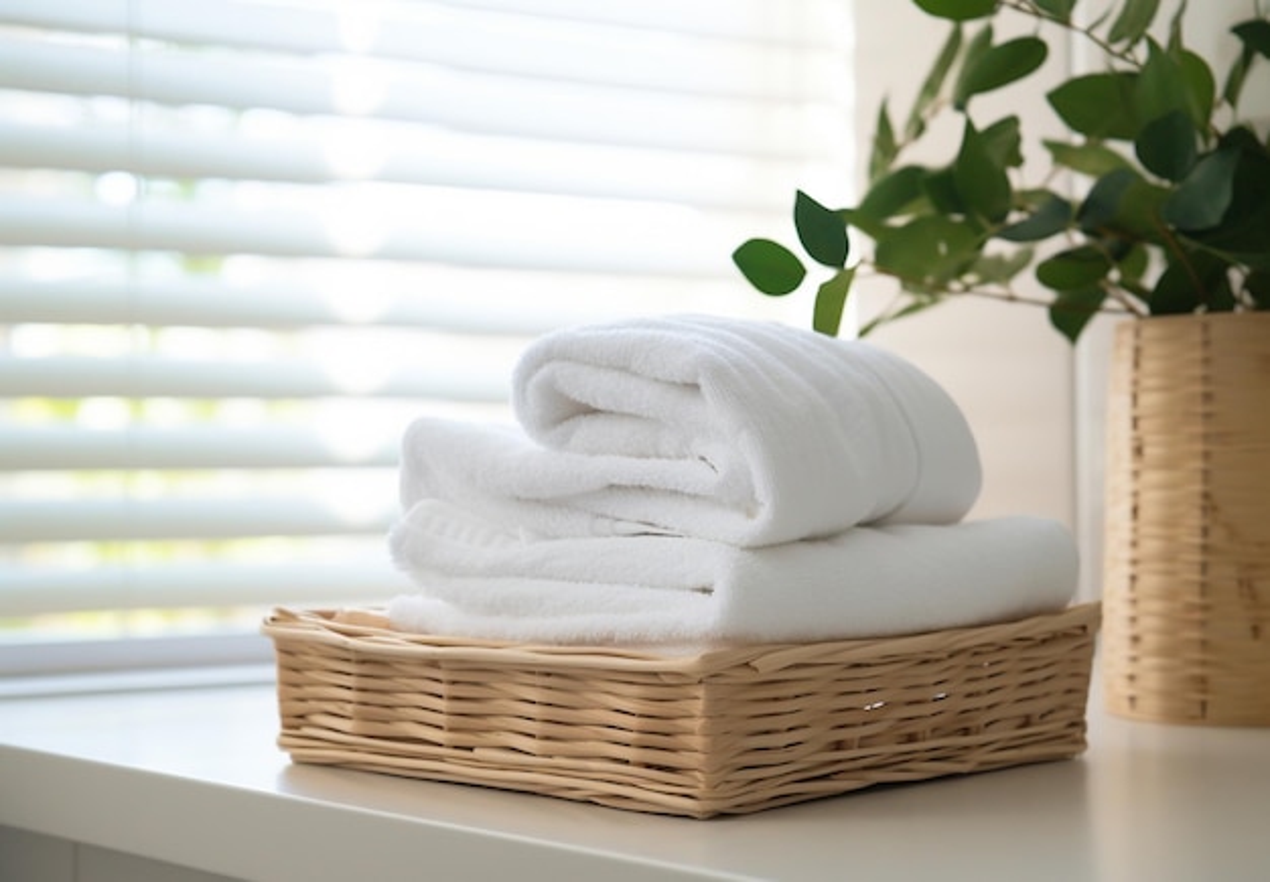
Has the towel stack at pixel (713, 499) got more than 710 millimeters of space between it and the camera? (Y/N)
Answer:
Y
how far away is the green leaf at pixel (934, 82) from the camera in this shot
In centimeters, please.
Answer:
Roughly 169.0 centimeters from the viewpoint.
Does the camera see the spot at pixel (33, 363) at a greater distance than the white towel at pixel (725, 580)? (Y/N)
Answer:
Y
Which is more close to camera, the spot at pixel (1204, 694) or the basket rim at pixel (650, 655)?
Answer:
The basket rim at pixel (650, 655), I think.
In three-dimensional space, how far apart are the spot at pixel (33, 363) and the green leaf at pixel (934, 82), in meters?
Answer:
~0.572 meters
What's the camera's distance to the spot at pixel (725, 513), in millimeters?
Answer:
1241 millimeters.
